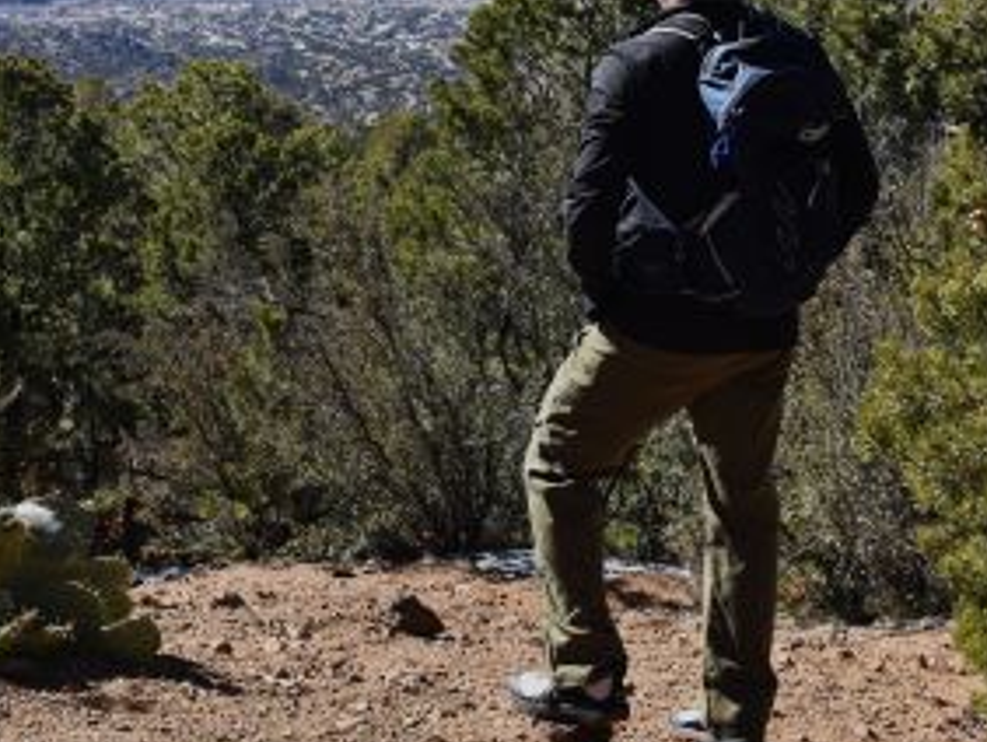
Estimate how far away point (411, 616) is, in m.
6.570
